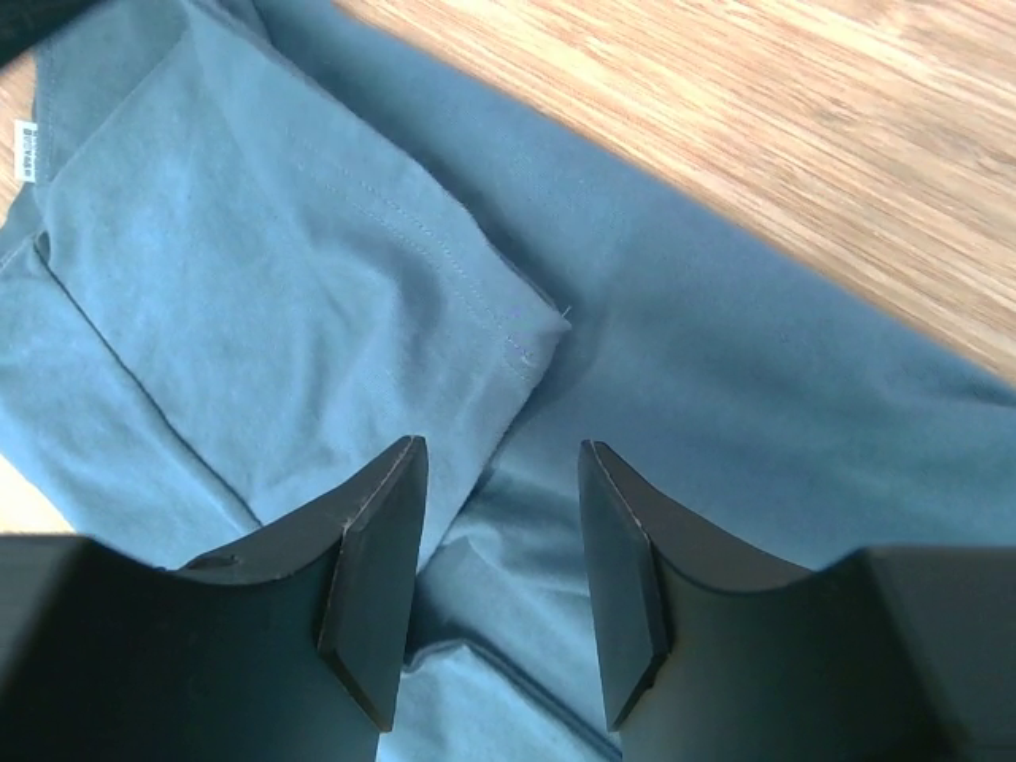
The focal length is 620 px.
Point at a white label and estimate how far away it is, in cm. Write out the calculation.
Position in the image: (26, 130)
Edges: (26, 121), (26, 181)
Span in the image = 181 - 121 = 60 px
True span ≈ 2.4 cm
Distance = focal length * true span / span in the image = 620 * 2.4 / 60 = 24.8 cm
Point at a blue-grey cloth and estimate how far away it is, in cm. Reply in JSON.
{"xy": [230, 308], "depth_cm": 22.3}
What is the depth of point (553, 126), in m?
0.17
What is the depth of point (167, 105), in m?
0.23
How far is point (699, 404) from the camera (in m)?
0.16
